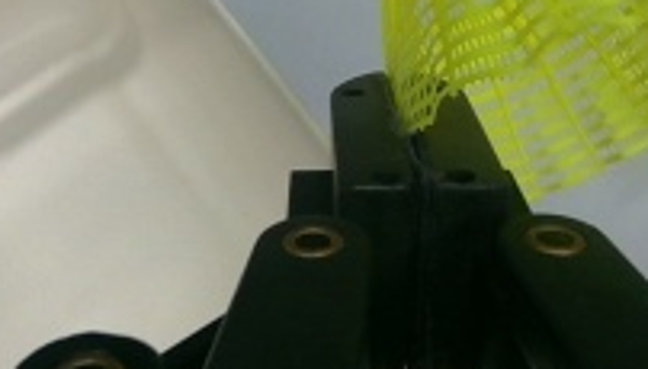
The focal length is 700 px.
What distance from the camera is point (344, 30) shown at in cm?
31.1

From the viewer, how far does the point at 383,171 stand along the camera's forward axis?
0.093 meters

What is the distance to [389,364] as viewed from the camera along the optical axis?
3.61 inches

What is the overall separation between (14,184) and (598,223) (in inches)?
9.72

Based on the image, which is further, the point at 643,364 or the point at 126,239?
the point at 126,239

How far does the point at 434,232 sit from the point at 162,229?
216 mm

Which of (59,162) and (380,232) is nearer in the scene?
(380,232)

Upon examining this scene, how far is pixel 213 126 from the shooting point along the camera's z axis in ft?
0.979

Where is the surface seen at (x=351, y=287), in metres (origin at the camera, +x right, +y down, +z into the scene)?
(0.003, 0.011, 0.074)

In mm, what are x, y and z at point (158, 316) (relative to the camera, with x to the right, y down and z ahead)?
(-65, 52, 281)

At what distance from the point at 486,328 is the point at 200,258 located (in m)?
0.211

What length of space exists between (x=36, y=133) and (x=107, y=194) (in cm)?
4.0

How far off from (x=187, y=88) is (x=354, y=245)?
0.766 feet

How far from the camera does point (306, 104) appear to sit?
30.4 cm

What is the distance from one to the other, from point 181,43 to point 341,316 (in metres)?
0.256

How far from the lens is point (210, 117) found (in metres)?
0.299

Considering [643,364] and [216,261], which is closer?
[643,364]

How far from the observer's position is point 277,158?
29.8cm

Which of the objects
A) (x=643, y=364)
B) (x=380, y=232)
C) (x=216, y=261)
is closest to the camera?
(x=643, y=364)

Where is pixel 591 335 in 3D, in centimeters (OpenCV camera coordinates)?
(2.5, 1.4, 6.5)

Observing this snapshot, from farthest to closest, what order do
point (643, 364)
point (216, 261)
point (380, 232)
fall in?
point (216, 261)
point (380, 232)
point (643, 364)

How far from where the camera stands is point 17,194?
11.34 inches

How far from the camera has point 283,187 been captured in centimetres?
29.5
